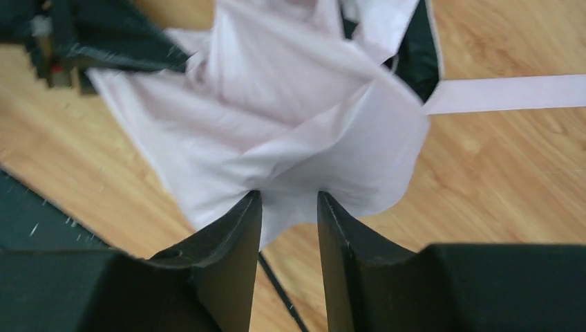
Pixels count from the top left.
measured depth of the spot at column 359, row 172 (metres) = 0.167
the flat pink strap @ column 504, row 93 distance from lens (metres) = 0.275
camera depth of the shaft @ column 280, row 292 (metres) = 0.292
